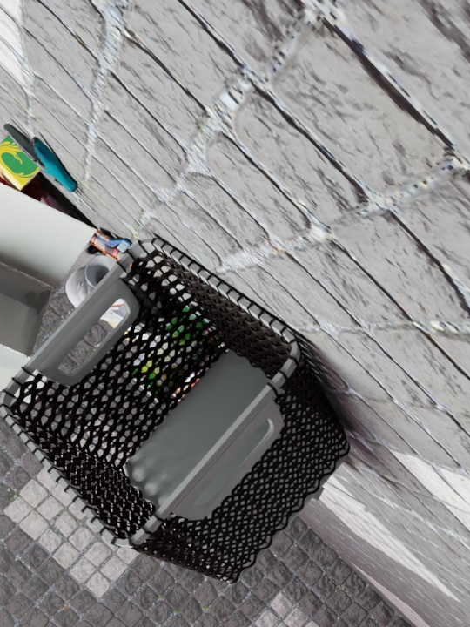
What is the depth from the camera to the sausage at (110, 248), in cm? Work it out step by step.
Opposite edges: (93, 235), (125, 252)
Actual span parallel to the image plane ≈ 5.1 cm
Apparent span = sqrt((125 - 93)^2 + (252 - 235)^2) = 36 px
Focal length ≈ 800 px
Distance = focal length * actual span / apparent span = 800 * 5.1 / 36 = 113.3 cm
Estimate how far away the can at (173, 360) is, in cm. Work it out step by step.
Opposite edges: (207, 319), (144, 391)
Actual span parallel to the image plane ≈ 12.3 cm
Apparent span = sqrt((207 - 144)^2 + (391 - 319)^2) = 96 px
Distance = focal length * actual span / apparent span = 800 * 12.3 / 96 = 102.5 cm
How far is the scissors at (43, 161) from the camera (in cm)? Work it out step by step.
Opposite edges: (9, 123), (76, 194)
Actual span parallel to the image plane ≈ 11.8 cm
Apparent span = sqrt((76 - 9)^2 + (194 - 123)^2) = 98 px
Distance = focal length * actual span / apparent span = 800 * 11.8 / 98 = 96.3 cm
